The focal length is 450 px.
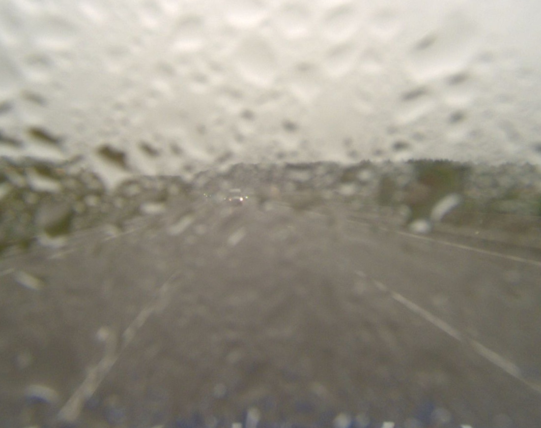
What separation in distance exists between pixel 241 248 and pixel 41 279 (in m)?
6.00

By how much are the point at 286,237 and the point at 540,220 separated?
7925 millimetres

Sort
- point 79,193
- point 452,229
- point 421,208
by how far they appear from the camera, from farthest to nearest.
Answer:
point 79,193
point 421,208
point 452,229

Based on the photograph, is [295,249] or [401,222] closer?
[295,249]

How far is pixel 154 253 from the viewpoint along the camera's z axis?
13.1 m

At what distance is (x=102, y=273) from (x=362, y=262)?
593 cm

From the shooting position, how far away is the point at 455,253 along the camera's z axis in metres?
12.0

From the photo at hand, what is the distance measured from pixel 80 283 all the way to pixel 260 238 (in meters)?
8.54

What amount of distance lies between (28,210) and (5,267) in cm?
1490

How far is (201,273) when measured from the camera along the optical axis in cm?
953

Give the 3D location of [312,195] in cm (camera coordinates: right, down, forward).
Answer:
(405, -200, 4686)

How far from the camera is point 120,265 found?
10.8 metres

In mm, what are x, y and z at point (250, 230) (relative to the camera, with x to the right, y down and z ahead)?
(-1005, 740, 20188)

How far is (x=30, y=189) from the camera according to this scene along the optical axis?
28587 millimetres

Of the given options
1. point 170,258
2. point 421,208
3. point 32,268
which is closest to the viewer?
point 32,268

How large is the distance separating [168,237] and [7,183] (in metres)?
14.6

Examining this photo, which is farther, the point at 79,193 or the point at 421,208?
the point at 79,193

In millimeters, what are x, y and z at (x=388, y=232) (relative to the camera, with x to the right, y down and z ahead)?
(4570, 697, 18128)

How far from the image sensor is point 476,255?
38.1 ft

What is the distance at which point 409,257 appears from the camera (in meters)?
11.4

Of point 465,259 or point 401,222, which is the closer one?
point 465,259

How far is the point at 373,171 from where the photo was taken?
123 inches

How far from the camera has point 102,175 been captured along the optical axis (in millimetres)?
53791
